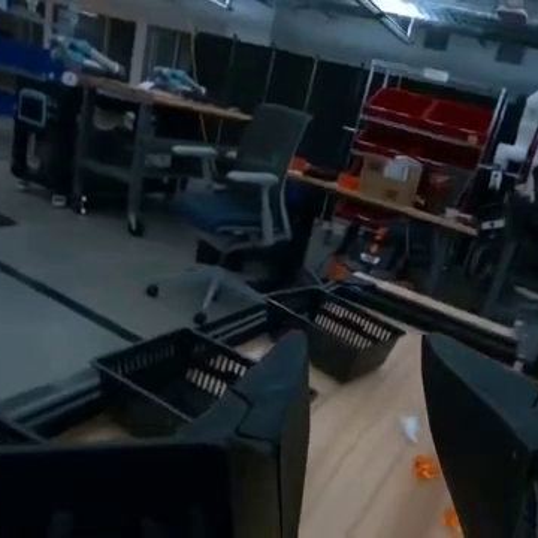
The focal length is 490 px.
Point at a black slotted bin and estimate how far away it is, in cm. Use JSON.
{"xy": [172, 374], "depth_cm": 46.0}
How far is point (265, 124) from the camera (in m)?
2.649
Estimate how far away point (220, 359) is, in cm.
45.7
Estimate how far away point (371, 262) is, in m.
2.640
